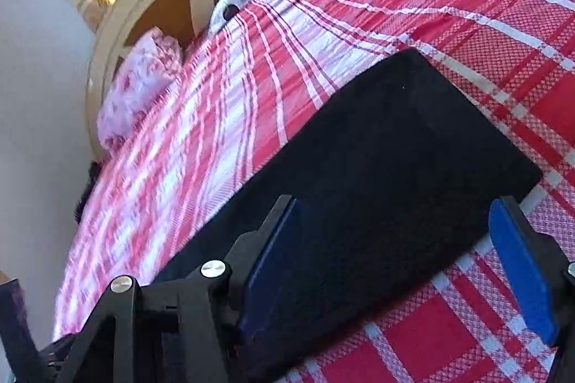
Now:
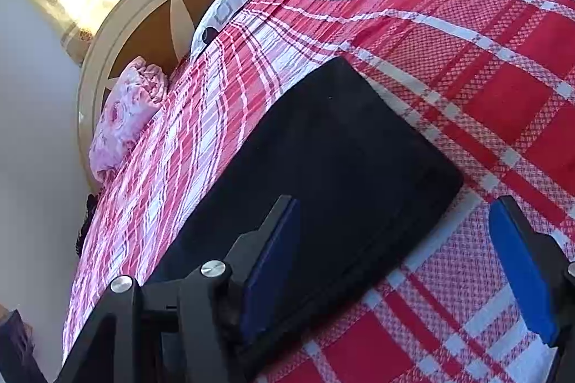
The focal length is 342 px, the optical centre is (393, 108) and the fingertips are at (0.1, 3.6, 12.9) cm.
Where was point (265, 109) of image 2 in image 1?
[307, 91]
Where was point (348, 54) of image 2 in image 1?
[409, 46]
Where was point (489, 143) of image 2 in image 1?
[555, 143]
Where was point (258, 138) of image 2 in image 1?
[320, 120]
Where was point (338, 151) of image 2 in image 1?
[416, 141]
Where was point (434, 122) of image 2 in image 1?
[503, 120]
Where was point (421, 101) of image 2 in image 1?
[490, 99]
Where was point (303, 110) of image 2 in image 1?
[373, 97]
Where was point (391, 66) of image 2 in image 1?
[457, 63]
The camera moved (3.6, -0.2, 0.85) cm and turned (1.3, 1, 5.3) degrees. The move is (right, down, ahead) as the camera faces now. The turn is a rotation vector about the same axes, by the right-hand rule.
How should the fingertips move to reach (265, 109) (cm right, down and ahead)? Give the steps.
Match in image 1: (307, 91)
Lens distortion: too large to triangulate
Depth by eye: about 34.1 cm
Right of the camera: about -13.4 cm
Down from the camera: about 0.1 cm
Offset = (right, down, depth) - fingertips = (-13.4, 0.1, 34.1) - (0.1, 3.6, 12.9) = (-13.5, -3.5, 21.2) cm
If I closed now, would that point be between the fingertips? no
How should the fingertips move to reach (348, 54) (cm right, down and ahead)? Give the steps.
Match in image 1: (409, 46)
Lens distortion: small
Without the rotation = (409, 46) rotated by (-1.3, -1, -5.3) degrees = (398, 53)
Shift in x = 398 - 348 = 50 px
Pixels from centre = 398 - 393 = 5 px
Depth = (focal length * move right - pixels from centre * move ahead) / shift = (342 * 3.6 - 5 * 0.85) / 50 = (1231.2 - 4.25) / 50 = 1226.95 / 50 = 24.5 cm
Right of the camera = (x - centre x) * depth / focal length = (348 - 393) * 24.5 / 342 = -3.2 cm
Down from the camera = (y - centre y) * depth / focal length = (54 - 108) * 24.5 / 342 = -3.9 cm
Offset = (right, down, depth) - fingertips = (-3.2, -3.9, 24.5) - (0.1, 3.6, 12.9) = (-3.3, -7.5, 11.6) cm
If I closed now, would that point be between the fingertips? no
